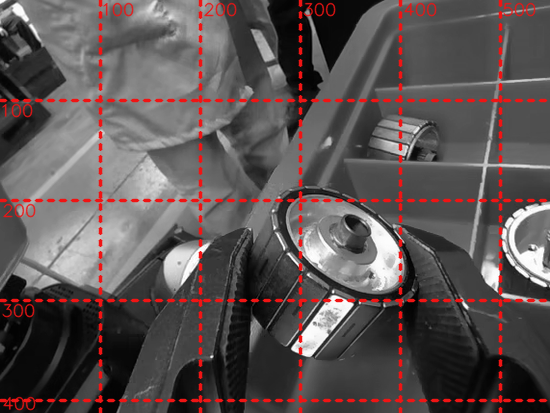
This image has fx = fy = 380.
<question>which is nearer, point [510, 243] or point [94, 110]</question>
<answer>Point [510, 243].</answer>
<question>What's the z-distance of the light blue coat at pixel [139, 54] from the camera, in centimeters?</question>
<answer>About 57.3 cm.</answer>
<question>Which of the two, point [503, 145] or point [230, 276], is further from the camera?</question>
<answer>Point [503, 145].</answer>
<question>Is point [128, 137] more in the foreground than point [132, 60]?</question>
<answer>No.</answer>
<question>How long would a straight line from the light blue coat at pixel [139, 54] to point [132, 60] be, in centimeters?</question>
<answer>About 1.4 cm.</answer>
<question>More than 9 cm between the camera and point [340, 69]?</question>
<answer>Yes.</answer>
